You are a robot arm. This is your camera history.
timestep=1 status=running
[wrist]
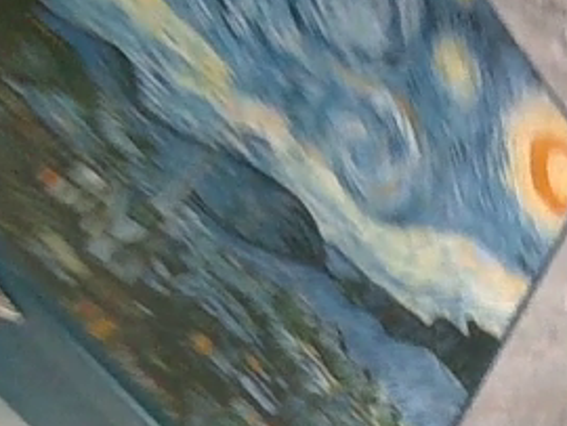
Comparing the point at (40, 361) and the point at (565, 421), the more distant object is the point at (565, 421).
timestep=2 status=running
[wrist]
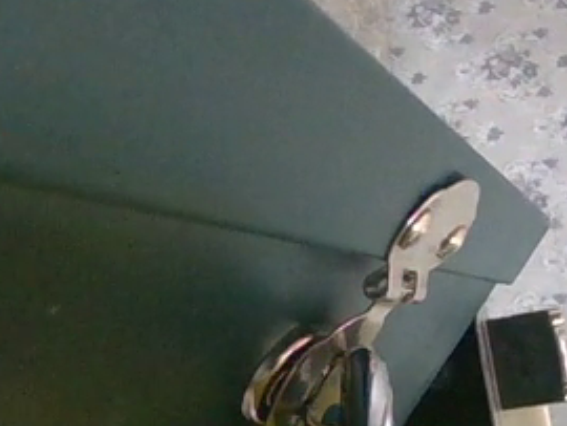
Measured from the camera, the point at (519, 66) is 70 cm away.
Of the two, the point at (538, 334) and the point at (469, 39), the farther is the point at (469, 39).
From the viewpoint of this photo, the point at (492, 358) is 19 cm away.
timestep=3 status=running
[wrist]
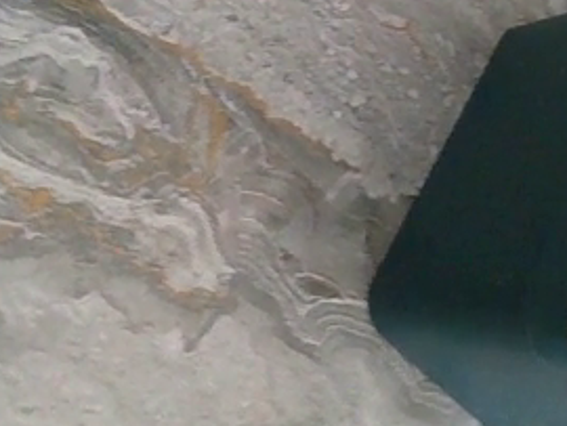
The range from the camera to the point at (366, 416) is 24 cm.
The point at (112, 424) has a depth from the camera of 19 cm.
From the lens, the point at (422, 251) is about 23 cm away.
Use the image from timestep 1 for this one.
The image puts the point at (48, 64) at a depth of 13 cm.
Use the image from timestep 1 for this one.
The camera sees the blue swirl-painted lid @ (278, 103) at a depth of 15 cm.
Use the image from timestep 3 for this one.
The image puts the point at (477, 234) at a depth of 22 cm.
